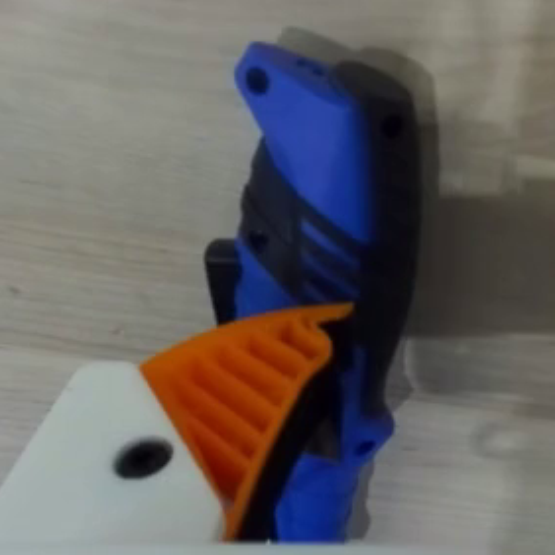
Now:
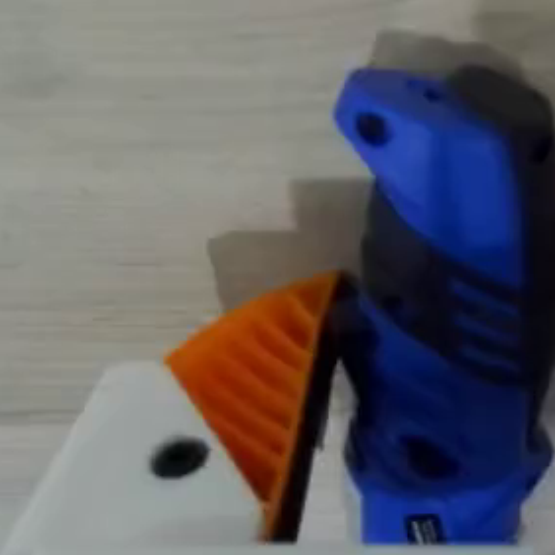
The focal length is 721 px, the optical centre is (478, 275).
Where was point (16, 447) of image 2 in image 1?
out of view
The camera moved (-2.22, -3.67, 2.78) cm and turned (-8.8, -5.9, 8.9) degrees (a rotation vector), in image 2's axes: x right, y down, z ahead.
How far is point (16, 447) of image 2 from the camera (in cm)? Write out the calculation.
Same point in image 1: out of view, so can't triangulate
Estimated depth: about 22.0 cm
